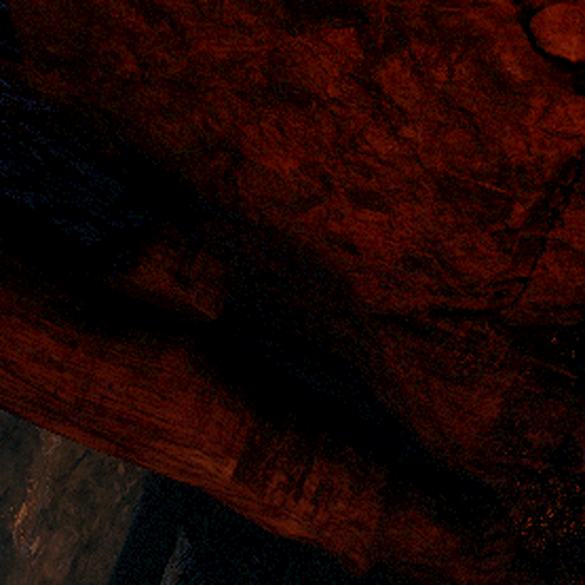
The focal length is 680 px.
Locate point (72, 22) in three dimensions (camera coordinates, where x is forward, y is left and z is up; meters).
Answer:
(1.63, 0.54, 0.67)

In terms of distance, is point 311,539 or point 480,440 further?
point 480,440

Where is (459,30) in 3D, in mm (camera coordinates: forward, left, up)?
(1400, -356, 560)

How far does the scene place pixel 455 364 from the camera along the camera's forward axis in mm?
2441

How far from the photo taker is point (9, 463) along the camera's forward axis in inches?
302

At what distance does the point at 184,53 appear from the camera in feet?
5.30

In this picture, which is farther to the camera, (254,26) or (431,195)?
(431,195)

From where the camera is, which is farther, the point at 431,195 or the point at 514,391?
the point at 514,391

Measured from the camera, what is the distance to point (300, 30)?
149cm

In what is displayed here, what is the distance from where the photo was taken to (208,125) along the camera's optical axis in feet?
6.17

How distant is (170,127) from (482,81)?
2.97 ft

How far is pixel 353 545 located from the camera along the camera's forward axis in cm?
215

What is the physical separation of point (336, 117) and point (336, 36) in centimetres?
24

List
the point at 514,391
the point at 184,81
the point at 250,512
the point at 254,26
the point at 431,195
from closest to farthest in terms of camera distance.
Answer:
the point at 254,26 < the point at 184,81 < the point at 431,195 < the point at 250,512 < the point at 514,391

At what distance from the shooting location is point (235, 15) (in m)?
1.48

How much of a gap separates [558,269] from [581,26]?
821mm

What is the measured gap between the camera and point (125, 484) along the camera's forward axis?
631 cm

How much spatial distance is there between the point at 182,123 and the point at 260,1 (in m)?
0.55

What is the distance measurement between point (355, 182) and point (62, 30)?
2.83 feet

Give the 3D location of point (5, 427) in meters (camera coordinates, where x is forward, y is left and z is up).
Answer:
(7.65, 3.18, -1.47)

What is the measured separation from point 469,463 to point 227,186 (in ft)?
4.89

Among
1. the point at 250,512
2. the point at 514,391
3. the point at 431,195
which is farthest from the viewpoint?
the point at 514,391

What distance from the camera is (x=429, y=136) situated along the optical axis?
5.49 feet
